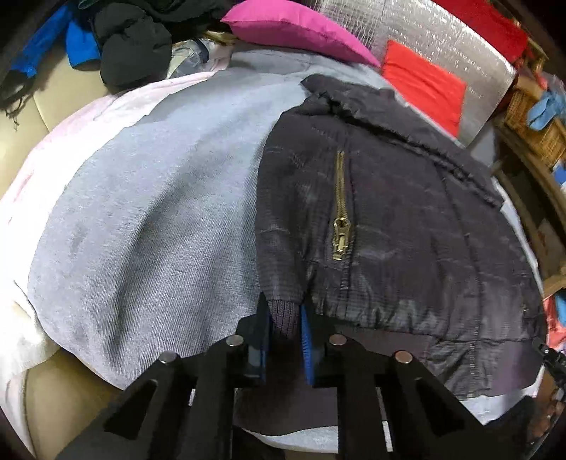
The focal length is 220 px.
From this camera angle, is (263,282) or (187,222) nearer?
(263,282)

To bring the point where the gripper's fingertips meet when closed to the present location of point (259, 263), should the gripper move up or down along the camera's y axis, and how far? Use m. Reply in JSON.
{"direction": "up", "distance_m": 0.023}

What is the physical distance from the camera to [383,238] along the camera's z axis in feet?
0.495

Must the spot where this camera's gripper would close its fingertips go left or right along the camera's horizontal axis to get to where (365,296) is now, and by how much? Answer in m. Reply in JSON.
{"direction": "right", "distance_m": 0.051}

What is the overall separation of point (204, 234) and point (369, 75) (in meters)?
0.612

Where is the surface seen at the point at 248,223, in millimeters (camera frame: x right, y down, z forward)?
(-25, -14, 160)

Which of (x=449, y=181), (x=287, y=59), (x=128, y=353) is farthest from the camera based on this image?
(x=287, y=59)

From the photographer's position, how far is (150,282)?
0.129 m

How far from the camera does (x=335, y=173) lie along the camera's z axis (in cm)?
18.5

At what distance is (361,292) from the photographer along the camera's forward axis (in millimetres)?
123

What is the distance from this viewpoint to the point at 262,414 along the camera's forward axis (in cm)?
9.5

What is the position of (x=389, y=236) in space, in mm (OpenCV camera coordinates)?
(83, -4, 154)

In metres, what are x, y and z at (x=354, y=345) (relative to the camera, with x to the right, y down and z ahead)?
(0.028, 0.040, 0.074)

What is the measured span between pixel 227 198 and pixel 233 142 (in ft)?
0.241

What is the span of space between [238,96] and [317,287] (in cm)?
29.8

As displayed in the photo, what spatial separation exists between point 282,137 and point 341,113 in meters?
0.147

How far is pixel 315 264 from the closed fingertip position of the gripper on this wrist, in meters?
0.029

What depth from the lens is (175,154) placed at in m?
0.184

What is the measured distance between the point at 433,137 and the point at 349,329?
1.278ft

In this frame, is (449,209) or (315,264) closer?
(315,264)

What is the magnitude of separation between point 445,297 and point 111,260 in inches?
10.07

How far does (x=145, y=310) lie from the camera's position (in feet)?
0.392

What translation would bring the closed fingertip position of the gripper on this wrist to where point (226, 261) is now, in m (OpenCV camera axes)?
(-0.037, -0.022, 0.013)

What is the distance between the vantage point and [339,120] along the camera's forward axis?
0.258 metres

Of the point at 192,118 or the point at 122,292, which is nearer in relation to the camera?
the point at 122,292

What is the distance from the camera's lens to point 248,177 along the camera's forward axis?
0.593 feet

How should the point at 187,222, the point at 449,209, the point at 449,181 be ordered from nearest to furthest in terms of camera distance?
the point at 187,222
the point at 449,209
the point at 449,181
